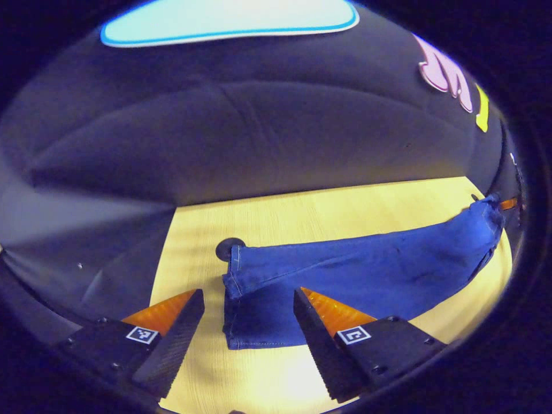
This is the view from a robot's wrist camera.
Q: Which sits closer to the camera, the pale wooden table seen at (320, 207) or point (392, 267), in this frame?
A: point (392, 267)
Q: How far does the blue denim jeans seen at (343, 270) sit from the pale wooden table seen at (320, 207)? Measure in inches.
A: 7.0
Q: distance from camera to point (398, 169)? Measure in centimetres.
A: 35.2
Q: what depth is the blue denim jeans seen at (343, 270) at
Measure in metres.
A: 0.269
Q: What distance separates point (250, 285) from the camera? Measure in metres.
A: 0.251
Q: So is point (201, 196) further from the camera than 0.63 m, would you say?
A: No
